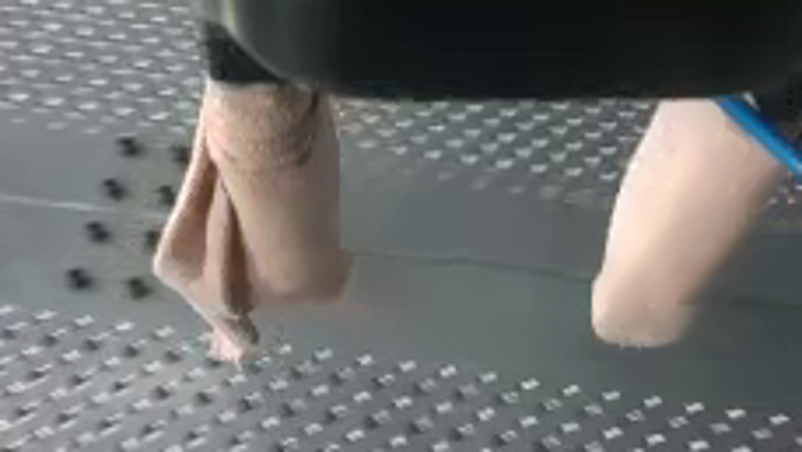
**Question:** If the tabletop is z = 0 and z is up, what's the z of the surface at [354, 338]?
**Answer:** It's 0 centimetres up.

